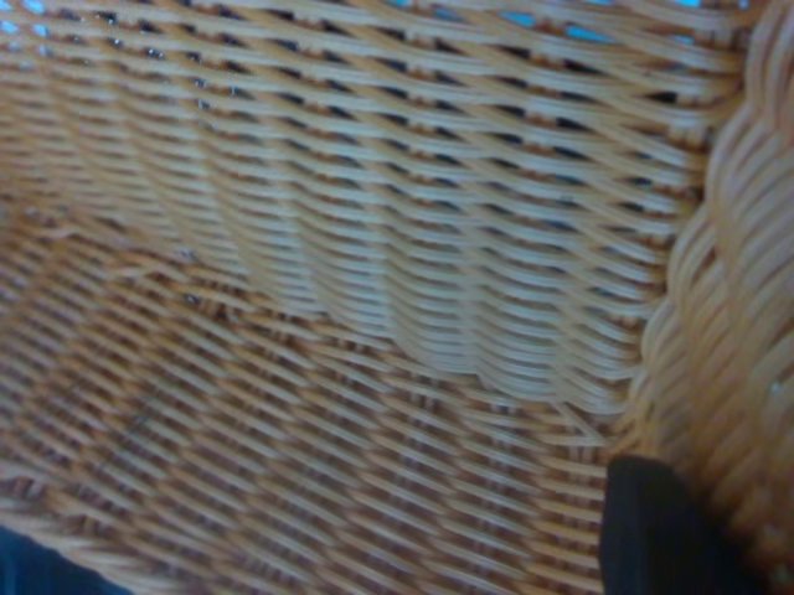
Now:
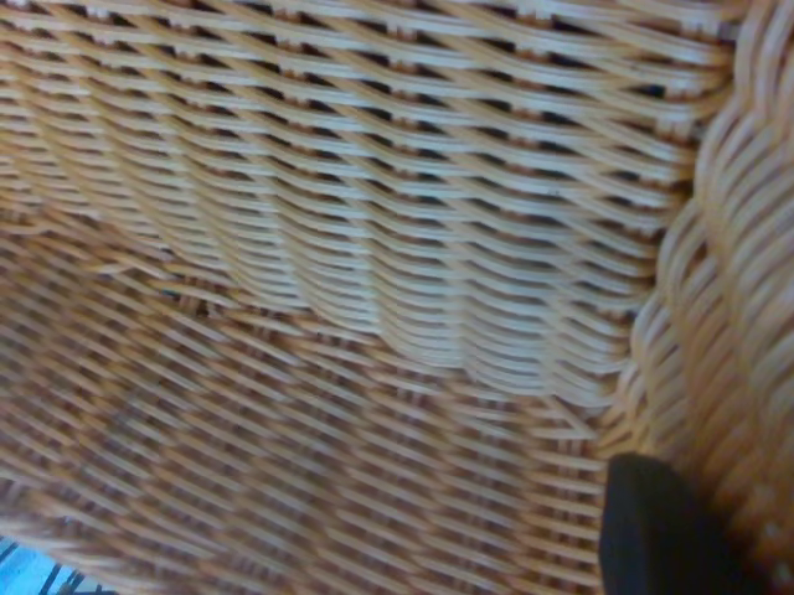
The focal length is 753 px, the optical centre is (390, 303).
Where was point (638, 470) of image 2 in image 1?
on the gripper
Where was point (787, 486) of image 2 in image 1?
on the gripper
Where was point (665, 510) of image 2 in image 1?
on the gripper
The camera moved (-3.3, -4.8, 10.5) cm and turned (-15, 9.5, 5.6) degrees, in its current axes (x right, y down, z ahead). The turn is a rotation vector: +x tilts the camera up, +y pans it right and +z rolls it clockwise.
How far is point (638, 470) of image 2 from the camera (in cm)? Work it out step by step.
Match in image 1: it moves with the camera, so can't triangulate
Estimated depth ≈ 11.4 cm
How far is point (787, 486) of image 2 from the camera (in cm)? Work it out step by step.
Match in image 1: it moves with the camera, so can't triangulate
Estimated depth ≈ 9.0 cm
